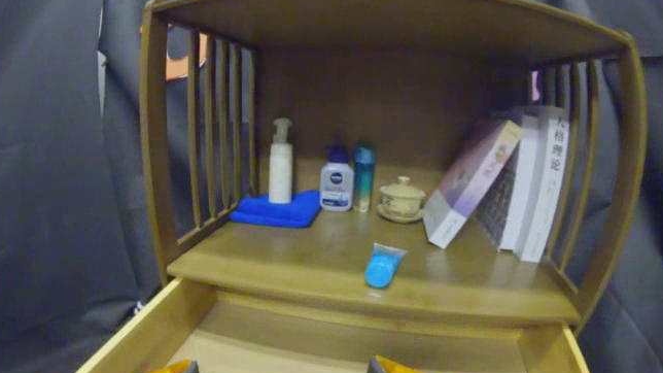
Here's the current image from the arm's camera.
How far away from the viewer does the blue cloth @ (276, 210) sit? Approximately 56 centimetres.
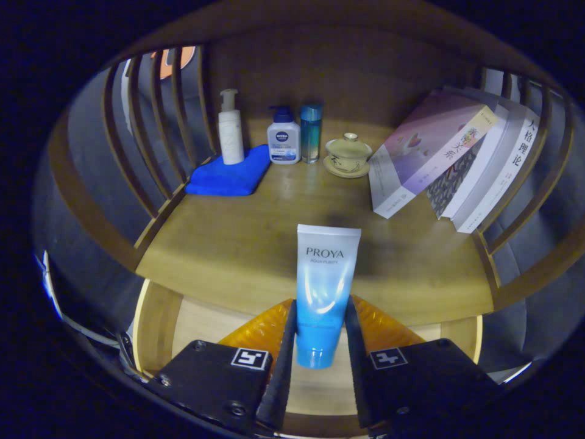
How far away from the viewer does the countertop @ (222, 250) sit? Approximately 26 centimetres.
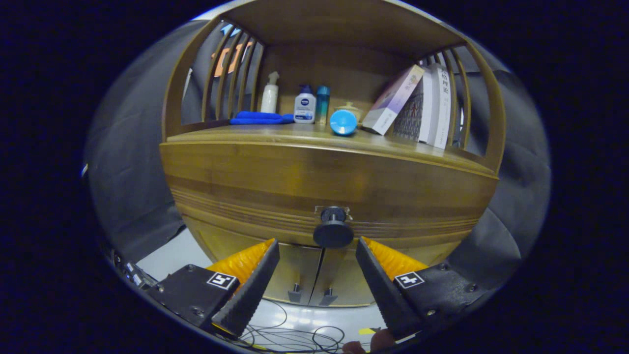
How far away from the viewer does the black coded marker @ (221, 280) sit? Approximately 6 centimetres.
